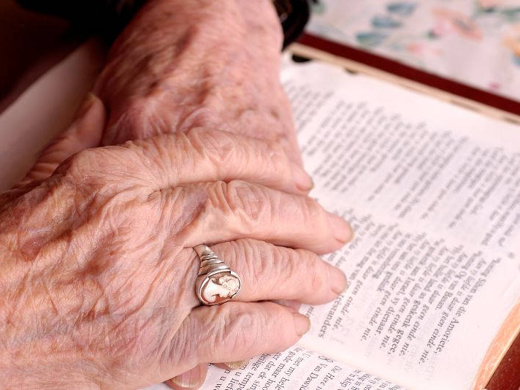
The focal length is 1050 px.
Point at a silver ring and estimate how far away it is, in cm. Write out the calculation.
Location: (215, 278)
Edges: (201, 244), (223, 302)
Size in the image = √((223 − 201)² + (302 − 244)²) = 62 px
Real size ≈ 2.1 cm
Distance = focal length × real size ÷ size in the image = 1050 × 2.1 ÷ 62 = 35.6 cm
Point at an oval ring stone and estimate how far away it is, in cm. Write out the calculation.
Location: (219, 288)
Edges: (198, 296), (239, 279)
Size in the image = √((239 − 198)² + (296 − 279)²) = 44 px
Real size ≈ 1.5 cm
Distance = focal length × real size ÷ size in the image = 1050 × 1.5 ÷ 44 = 35.8 cm
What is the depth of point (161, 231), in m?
0.367
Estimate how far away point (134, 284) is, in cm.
35.6
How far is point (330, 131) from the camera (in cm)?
46.4
